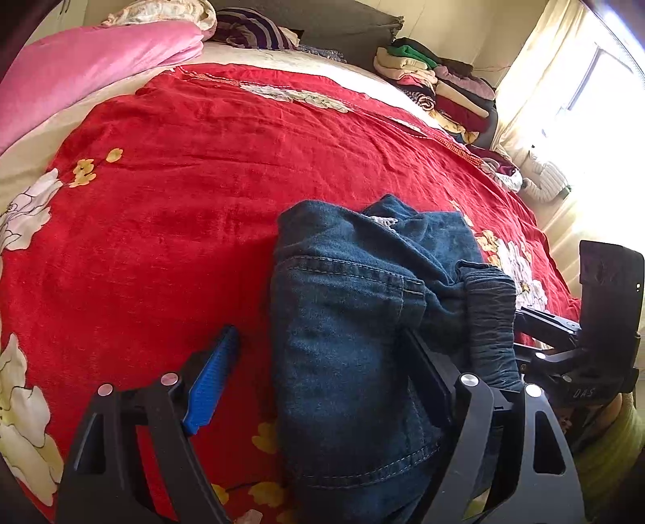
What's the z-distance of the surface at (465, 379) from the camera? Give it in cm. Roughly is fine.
7 cm
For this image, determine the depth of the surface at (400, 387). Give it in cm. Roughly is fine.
9 cm
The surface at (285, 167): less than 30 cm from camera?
Yes
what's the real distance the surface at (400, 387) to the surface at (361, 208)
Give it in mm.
150 mm
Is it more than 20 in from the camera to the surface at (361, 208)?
No
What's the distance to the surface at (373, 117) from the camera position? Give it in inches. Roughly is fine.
15 in
